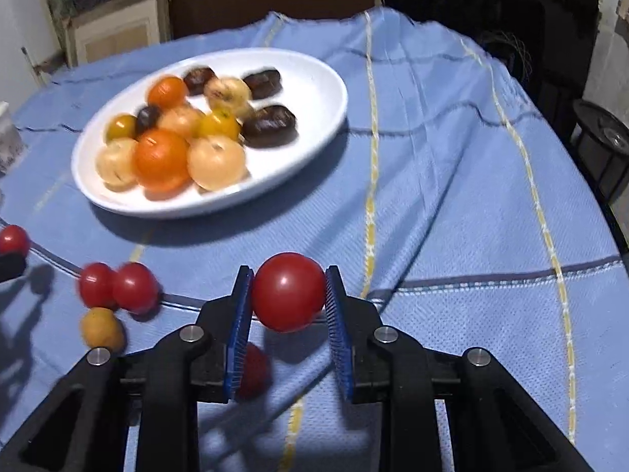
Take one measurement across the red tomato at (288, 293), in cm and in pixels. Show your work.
Physical span: about 3.0 cm
Edges: (288, 253), (288, 332)
Apparent span = 332 - 253 = 79 px
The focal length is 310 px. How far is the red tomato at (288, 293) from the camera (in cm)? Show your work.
Distance from the camera = focal length * physical span / apparent span = 310 * 3.0 / 79 = 11.8 cm
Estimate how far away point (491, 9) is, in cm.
180.0
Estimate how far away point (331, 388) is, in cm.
13.2
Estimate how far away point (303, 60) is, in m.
0.31
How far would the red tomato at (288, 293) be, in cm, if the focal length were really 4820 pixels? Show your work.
Distance from the camera = focal length * physical span / apparent span = 4820 * 3.0 / 79 = 183.0 cm
